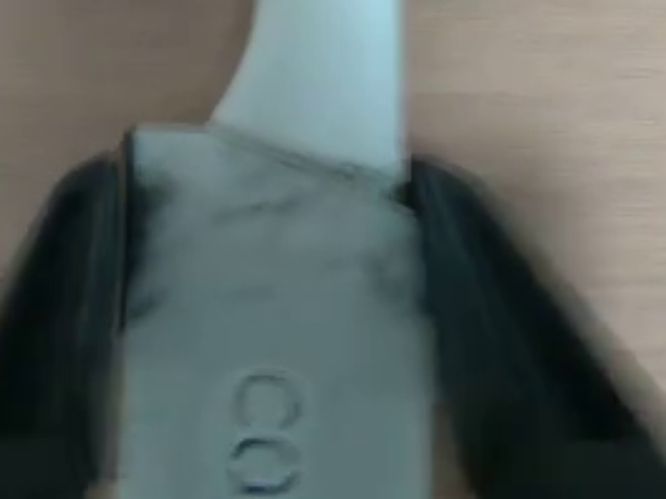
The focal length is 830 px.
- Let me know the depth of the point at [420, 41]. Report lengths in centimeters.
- 13.1 cm
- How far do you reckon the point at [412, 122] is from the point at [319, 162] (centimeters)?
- 1.9 cm
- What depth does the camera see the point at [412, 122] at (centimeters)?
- 12.9 cm
